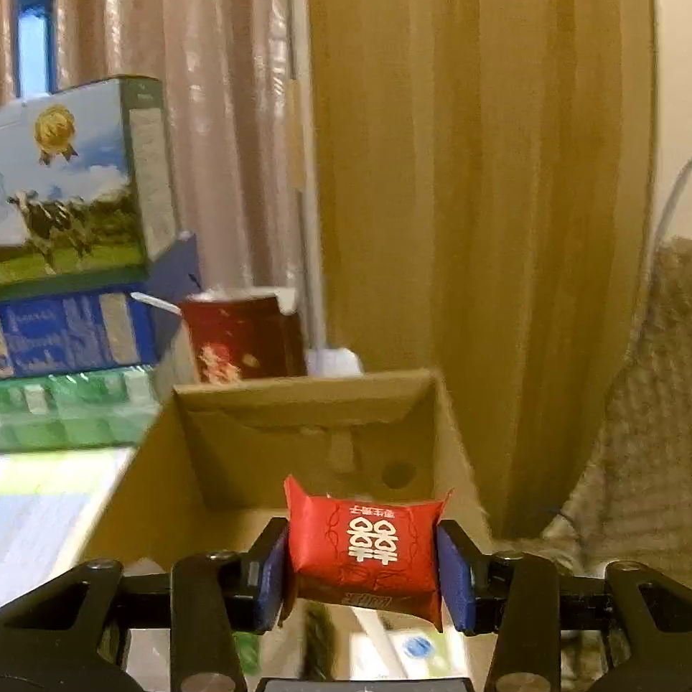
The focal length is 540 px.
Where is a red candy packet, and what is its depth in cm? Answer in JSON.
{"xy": [356, 553], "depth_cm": 11.1}
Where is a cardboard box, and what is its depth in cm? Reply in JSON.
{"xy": [200, 484], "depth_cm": 45.1}
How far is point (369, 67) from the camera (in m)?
0.58
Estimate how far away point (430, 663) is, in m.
0.30
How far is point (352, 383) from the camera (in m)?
0.41
